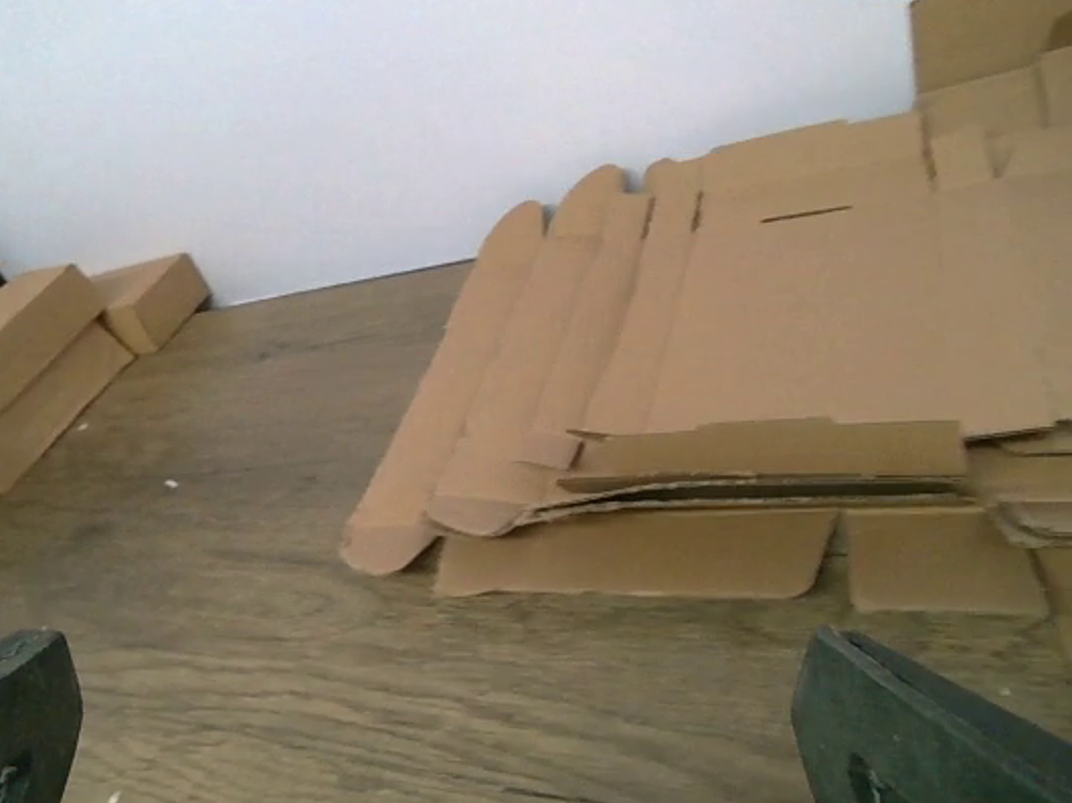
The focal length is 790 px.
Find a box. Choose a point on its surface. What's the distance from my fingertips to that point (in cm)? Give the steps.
Where the fingertips would meet: pixel (435, 681), depth ≈ 9.5 cm
Box: pixel (150, 300), depth ≈ 74.1 cm
Forward = object depth - fingertip depth = 74.1 - 9.5 = 64.6 cm
Right of the fingertips ≈ -25.8 cm
Down from the fingertips ≈ -12.5 cm
Straight-line distance = √(forward² + right² + down²) = √(64.6² + (-25.8)² + (-12.5)²) = 70.7 cm
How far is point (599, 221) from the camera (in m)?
0.556
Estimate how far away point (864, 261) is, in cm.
41.2
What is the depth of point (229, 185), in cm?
70.3
